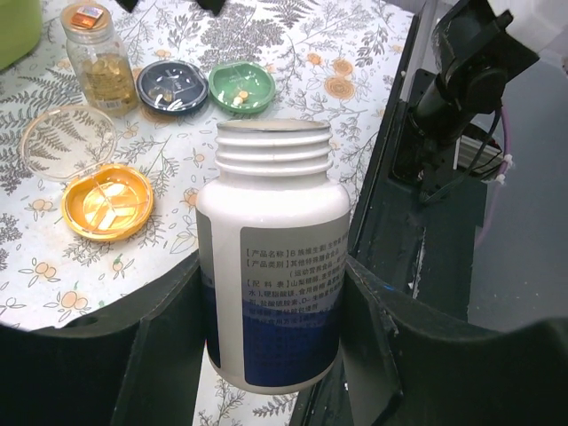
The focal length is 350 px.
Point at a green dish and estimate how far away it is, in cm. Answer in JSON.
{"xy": [229, 79], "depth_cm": 39.8}
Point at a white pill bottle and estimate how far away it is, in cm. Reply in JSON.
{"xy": [272, 216], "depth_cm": 9.2}
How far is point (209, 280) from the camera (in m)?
0.109
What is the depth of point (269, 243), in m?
0.094
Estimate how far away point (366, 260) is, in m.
0.337
